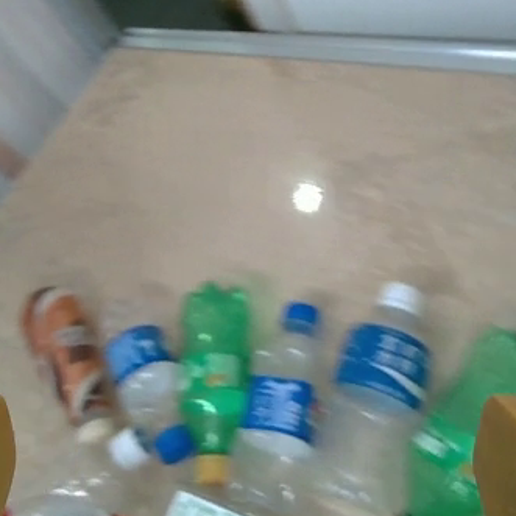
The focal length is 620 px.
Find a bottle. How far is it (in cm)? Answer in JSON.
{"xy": [384, 370], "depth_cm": 42.1}
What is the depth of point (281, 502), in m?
0.426
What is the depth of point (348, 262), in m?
0.553
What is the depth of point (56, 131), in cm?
87.0
